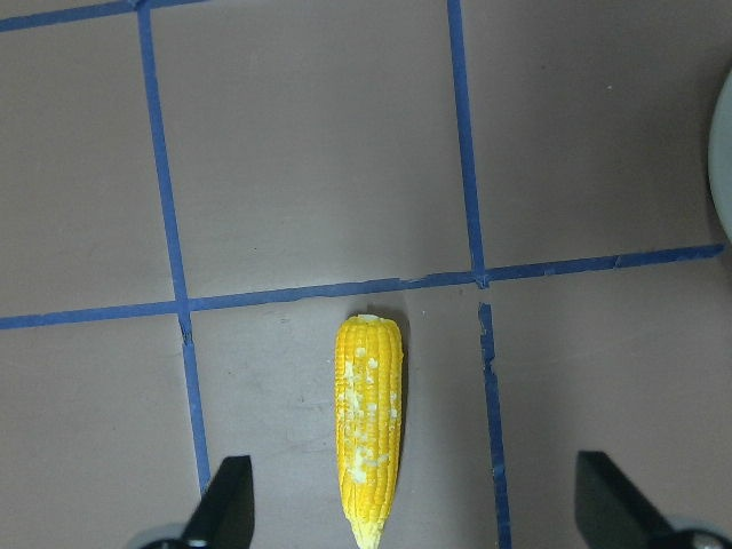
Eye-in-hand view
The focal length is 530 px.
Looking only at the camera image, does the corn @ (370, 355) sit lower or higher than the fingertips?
higher
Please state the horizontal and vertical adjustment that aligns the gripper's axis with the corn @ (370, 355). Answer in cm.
left by 1.2 cm, down by 2.1 cm
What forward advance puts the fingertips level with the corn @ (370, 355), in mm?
213 mm
